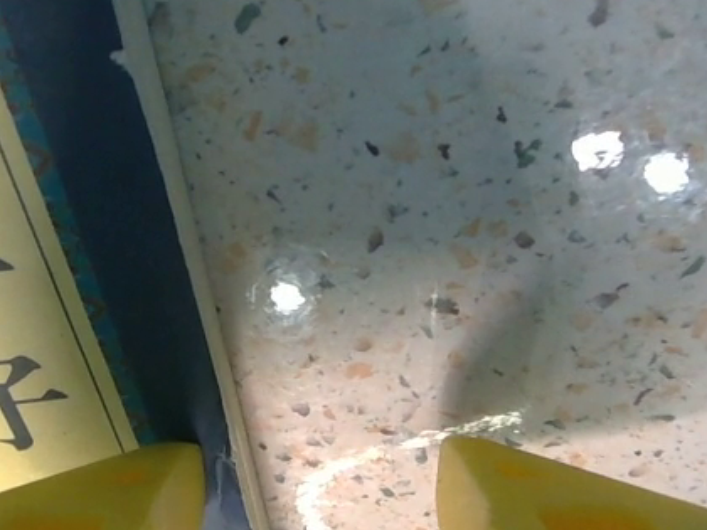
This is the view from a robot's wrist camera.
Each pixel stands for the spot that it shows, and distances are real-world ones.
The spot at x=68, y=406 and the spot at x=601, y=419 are 3 inches apart.
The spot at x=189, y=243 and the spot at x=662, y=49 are 2 inches apart.
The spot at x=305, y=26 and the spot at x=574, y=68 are 1 inch apart.
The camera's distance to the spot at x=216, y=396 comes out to 3 inches.
